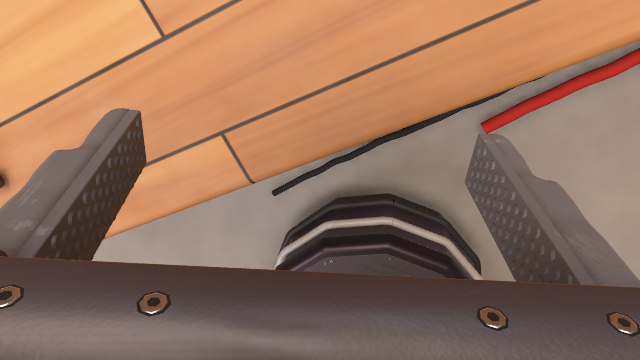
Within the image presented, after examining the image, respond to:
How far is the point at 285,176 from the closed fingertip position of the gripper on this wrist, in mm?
1043

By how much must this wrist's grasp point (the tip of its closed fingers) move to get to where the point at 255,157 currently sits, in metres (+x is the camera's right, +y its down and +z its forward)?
(-0.036, -0.003, 0.124)

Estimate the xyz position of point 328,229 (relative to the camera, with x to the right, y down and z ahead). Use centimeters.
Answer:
(1.9, 10.8, 104.8)

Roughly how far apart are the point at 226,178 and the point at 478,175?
0.583 feet

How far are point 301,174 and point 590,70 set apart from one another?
66.6cm

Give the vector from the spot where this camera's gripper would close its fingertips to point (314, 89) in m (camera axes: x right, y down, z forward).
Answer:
(0.000, -0.038, 0.098)

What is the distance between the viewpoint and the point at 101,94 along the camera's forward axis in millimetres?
282

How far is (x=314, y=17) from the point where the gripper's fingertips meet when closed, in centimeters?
10.7

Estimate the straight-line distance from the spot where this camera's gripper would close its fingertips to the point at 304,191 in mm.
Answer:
1055

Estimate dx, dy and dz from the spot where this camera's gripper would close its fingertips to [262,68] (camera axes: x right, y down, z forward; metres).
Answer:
(-0.028, -0.049, 0.096)

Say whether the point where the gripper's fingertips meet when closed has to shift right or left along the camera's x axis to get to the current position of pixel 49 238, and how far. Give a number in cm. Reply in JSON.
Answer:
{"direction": "left", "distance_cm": 5.3}

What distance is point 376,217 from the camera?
1.023m

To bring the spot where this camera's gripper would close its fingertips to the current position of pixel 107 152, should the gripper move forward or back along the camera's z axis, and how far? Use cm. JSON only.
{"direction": "back", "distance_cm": 3.4}

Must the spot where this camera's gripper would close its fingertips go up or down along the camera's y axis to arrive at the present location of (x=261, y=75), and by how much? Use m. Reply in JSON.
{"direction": "up", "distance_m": 0.046}

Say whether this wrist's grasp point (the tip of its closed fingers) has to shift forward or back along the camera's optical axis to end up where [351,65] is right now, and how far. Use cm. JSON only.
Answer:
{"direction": "forward", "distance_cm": 8.8}

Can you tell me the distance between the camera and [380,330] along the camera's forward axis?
2.71 inches

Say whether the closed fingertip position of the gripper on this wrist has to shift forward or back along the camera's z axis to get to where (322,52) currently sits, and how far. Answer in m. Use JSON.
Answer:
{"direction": "forward", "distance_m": 0.087}

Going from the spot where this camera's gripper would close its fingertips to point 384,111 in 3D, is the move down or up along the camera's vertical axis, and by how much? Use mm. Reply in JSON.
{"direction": "up", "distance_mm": 26}

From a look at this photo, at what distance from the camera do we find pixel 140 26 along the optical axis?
0.258 m

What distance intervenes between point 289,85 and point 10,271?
203mm
